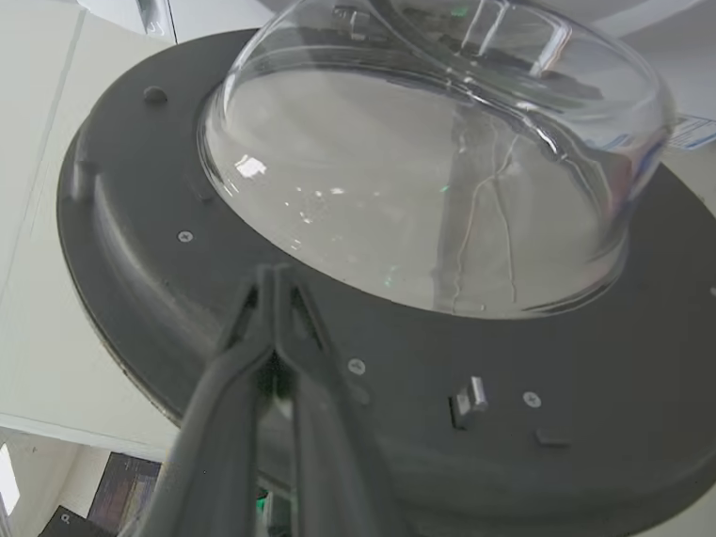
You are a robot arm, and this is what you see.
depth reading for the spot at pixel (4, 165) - 96.2 cm.
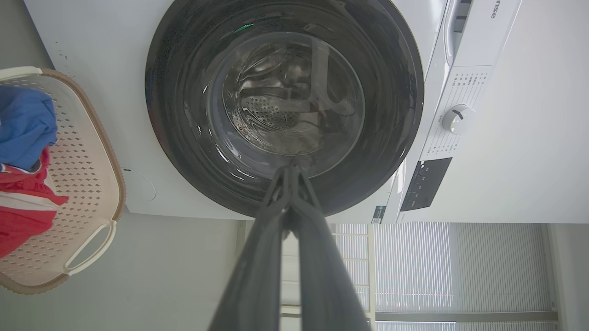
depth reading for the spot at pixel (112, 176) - 44.9 cm.
